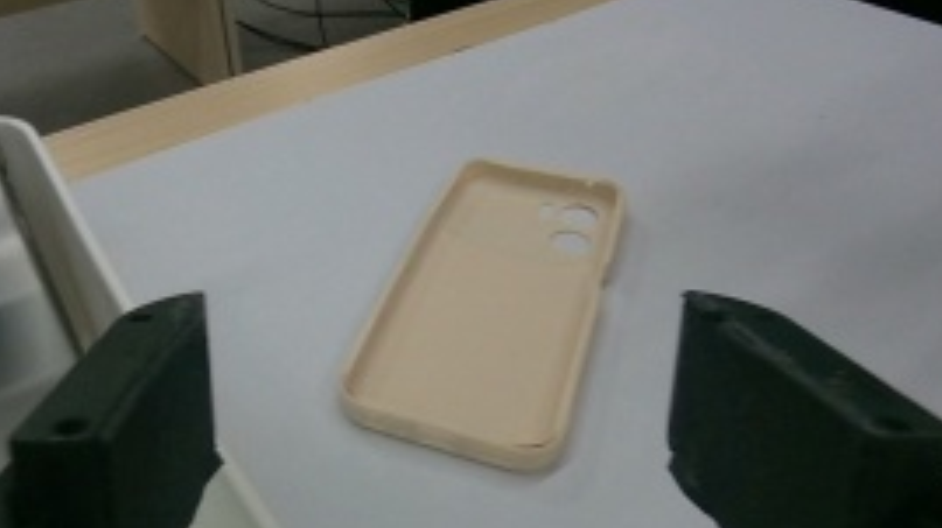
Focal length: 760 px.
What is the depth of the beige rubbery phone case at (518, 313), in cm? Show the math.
Actual size: about 8.2 cm
Opposite edges: (392, 281), (589, 332)
Apparent size = sqrt((589 - 392)^2 + (332 - 281)^2) = 203 px
Depth = focal length * actual size / apparent size = 760 * 8.2 / 203 = 30.7 cm
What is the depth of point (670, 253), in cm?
33.9
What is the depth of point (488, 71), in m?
0.48
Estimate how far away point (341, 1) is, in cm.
209.8
